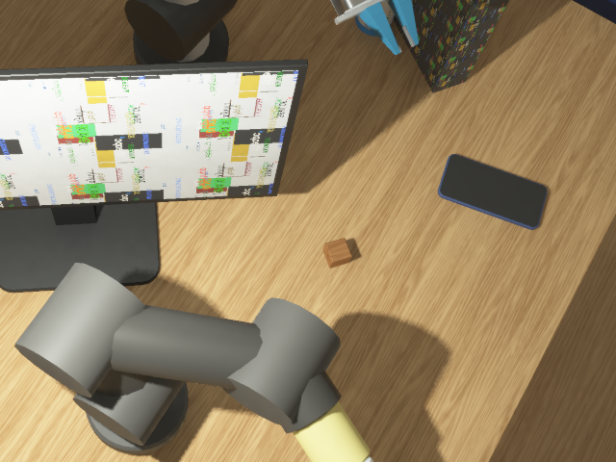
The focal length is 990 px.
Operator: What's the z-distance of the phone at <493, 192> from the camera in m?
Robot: Seen from the camera, the phone at <493, 192> lies at a depth of 1.44 m.
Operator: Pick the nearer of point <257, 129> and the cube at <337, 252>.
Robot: Weighing point <257, 129> against the cube at <337, 252> for camera distance, the nearer is point <257, 129>.
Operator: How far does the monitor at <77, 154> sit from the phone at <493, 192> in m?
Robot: The 3D distance between the phone at <493, 192> and the monitor at <77, 154> comes to 0.62 m.
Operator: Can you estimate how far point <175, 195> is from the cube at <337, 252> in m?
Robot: In the real scene, the cube at <337, 252> and point <175, 195> are separated by 0.24 m, point to point.
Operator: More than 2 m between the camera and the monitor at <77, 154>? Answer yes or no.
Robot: No
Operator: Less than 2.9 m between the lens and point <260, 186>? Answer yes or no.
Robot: Yes
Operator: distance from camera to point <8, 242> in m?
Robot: Seen from the camera, point <8, 242> lies at a depth of 1.32 m.
